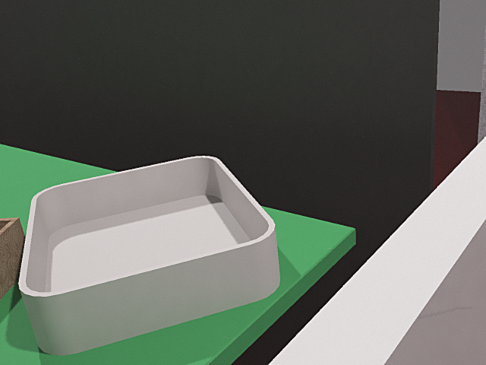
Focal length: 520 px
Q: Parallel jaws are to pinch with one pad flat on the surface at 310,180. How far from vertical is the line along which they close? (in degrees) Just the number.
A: 90
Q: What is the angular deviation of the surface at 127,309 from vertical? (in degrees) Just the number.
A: 0
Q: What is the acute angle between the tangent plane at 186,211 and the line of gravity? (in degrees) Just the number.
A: 90
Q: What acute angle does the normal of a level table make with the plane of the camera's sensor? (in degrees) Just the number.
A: 23
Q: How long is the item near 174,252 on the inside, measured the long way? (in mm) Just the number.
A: 338
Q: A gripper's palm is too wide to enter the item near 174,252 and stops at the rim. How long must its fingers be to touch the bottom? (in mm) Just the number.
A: 74
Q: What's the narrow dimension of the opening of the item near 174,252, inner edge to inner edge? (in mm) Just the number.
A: 300
